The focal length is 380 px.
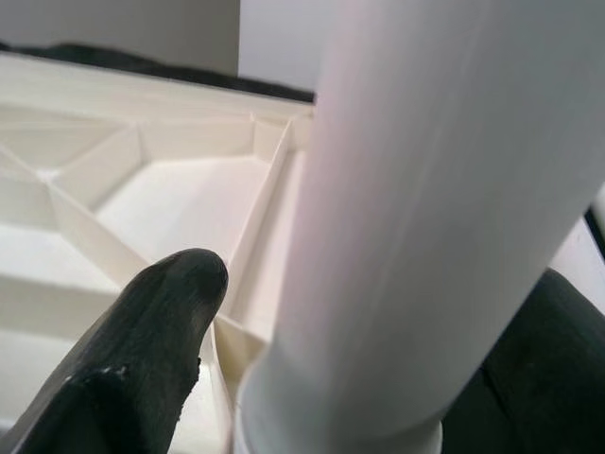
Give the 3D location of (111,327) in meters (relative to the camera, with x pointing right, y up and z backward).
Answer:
(-0.031, -0.017, -0.062)

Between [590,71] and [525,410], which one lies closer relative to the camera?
[590,71]

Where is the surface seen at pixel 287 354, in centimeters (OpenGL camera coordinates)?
(-0.2, -2.3, -6.7)

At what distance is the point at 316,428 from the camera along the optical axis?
0.220ft

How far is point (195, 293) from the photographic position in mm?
75

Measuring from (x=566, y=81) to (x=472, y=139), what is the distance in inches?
0.40

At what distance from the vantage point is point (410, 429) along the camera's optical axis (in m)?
0.07

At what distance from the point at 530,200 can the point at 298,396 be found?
4.8 centimetres

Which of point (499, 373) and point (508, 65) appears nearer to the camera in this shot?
point (508, 65)

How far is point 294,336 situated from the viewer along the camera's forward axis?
0.07 metres

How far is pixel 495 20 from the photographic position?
39 millimetres

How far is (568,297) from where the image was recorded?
71 mm

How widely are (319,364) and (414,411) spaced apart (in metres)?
0.02

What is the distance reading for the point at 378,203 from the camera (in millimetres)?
52

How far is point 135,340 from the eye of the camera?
2.37 inches

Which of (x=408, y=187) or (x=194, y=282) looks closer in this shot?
(x=408, y=187)

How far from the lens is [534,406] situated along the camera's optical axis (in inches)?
2.69

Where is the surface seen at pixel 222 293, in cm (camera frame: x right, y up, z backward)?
(-1.8, -1.6, -8.7)

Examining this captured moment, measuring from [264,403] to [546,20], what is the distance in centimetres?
7.4

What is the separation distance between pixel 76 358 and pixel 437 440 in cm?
7.1
